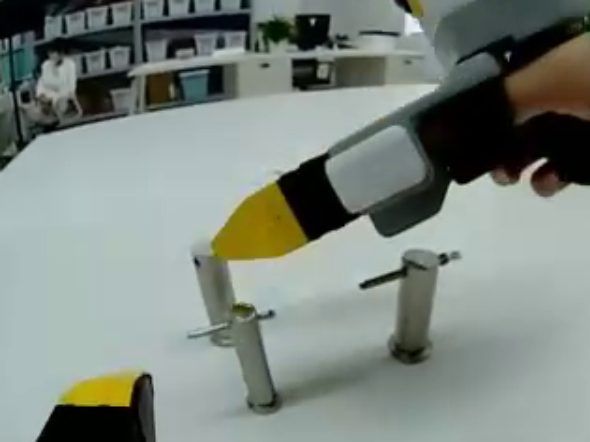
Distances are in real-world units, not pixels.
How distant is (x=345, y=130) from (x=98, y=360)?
55.0cm

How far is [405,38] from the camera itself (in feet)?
11.442

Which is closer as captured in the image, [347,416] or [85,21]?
[347,416]

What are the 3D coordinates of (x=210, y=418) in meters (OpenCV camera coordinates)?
(-0.047, 0.100, 0.184)

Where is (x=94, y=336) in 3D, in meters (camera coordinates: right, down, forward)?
(-0.140, 0.078, 0.241)

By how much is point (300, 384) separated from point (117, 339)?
12.7cm

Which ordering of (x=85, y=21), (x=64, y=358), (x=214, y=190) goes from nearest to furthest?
(x=64, y=358) → (x=214, y=190) → (x=85, y=21)

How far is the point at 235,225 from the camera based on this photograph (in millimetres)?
172

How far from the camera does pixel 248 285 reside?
28.8 cm

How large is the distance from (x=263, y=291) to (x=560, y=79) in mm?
230

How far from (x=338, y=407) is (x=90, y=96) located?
5.159 meters

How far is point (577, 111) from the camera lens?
108 millimetres

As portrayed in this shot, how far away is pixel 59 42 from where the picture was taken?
3928 millimetres

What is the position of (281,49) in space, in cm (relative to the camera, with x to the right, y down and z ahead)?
(-14.9, -141.2, 309.7)

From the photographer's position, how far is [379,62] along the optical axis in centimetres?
298.7

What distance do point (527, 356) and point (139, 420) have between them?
20.9 centimetres

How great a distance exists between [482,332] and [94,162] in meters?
0.615

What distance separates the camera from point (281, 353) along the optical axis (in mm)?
225

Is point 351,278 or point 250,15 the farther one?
point 250,15

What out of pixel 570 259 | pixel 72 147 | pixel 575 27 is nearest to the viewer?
pixel 575 27

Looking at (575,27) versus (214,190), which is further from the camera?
(214,190)

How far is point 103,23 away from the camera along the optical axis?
13.142ft

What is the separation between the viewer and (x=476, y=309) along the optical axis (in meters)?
0.241
